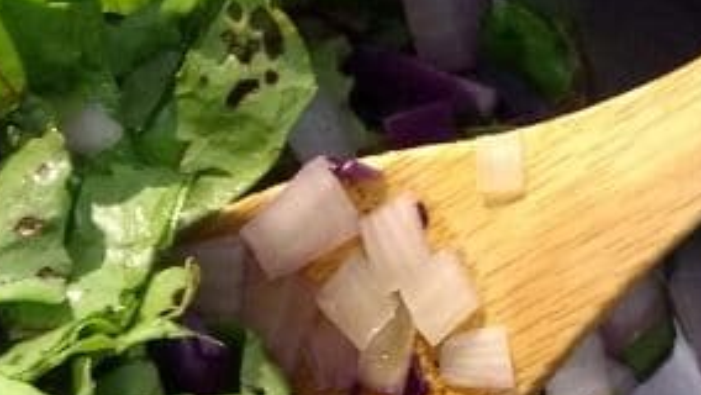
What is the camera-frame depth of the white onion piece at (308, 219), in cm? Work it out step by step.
Edges: (244, 241), (353, 168)
True size across the line of sight ~ 2.2 cm
Size in pixels = sqrt((353 - 244)**2 + (241 - 168)**2) = 131 px
Focal length ~ 3030 px
Distance = focal length * true size / size in pixels = 3030 * 2.2 / 131 = 50.9 cm
